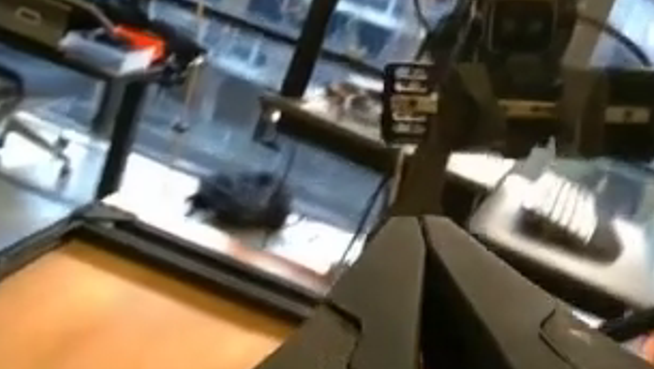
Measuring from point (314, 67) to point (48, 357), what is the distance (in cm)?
84.4

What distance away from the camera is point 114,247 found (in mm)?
841

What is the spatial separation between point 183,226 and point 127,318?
232 millimetres

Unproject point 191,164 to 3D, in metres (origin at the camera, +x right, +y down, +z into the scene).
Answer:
(-0.696, -0.111, 3.631)

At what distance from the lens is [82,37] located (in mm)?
2126

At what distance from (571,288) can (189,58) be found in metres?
1.877

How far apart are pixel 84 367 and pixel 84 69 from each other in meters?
1.632

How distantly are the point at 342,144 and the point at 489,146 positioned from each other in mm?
768

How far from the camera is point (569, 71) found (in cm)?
46.9

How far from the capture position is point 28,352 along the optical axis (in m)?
0.623

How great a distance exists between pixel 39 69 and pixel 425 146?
3.015m

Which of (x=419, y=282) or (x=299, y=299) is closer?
(x=419, y=282)

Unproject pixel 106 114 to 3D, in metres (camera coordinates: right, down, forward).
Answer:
(-1.160, -0.371, 3.678)

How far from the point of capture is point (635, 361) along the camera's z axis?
0.063 m

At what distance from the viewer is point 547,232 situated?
1.286 meters

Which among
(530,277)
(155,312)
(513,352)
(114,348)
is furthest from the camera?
(530,277)

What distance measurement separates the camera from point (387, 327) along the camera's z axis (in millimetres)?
70

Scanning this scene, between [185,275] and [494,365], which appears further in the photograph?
[185,275]

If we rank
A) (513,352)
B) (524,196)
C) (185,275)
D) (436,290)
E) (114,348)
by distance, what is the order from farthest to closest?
(524,196)
(185,275)
(114,348)
(436,290)
(513,352)

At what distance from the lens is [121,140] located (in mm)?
2481

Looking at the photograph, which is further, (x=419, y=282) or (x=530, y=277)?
(x=530, y=277)

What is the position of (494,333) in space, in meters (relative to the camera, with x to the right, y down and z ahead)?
(0.016, 0.014, 0.068)

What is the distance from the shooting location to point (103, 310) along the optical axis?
721mm
